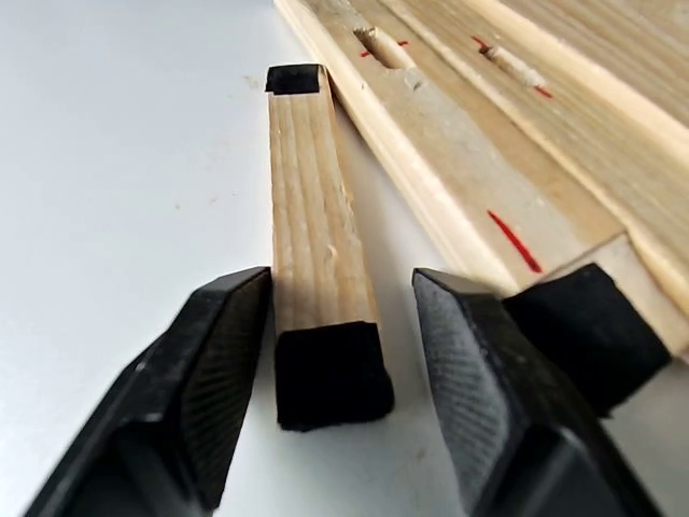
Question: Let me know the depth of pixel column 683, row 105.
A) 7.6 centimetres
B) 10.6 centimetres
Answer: B

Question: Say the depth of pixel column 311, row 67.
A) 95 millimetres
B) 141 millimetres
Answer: B

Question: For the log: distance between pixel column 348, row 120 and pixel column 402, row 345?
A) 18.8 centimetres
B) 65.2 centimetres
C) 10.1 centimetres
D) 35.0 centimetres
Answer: C

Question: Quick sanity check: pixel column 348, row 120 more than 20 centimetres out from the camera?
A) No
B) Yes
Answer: A

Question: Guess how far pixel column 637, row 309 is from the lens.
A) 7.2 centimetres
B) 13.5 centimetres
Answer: A

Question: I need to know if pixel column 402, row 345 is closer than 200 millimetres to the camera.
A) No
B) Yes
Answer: B

